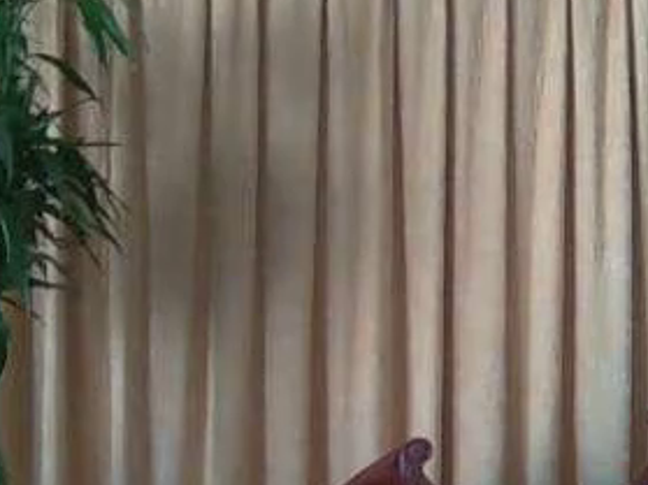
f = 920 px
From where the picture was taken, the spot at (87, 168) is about 218 cm away.
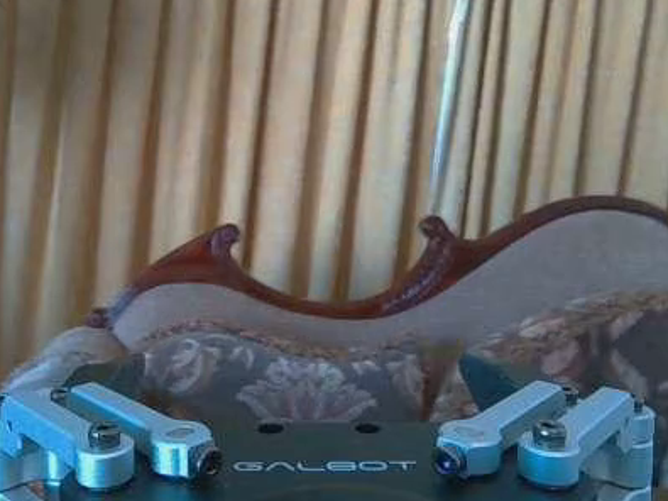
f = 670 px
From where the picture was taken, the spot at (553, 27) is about 242 cm away.
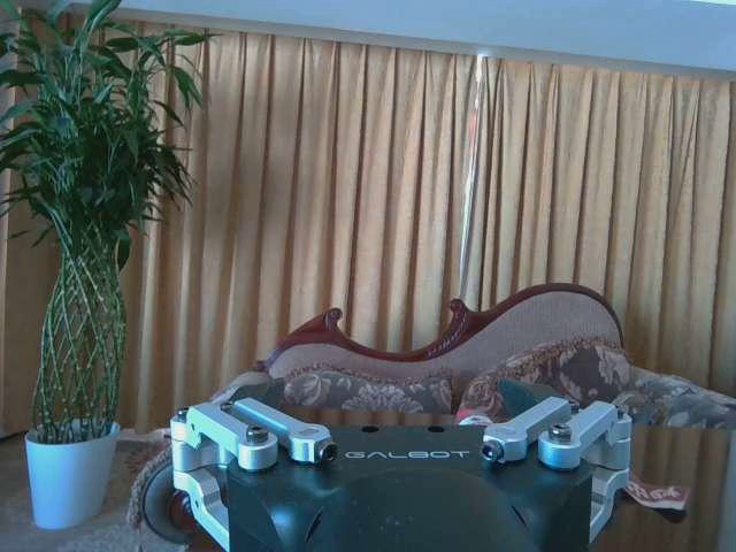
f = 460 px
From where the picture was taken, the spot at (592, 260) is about 272 cm away.
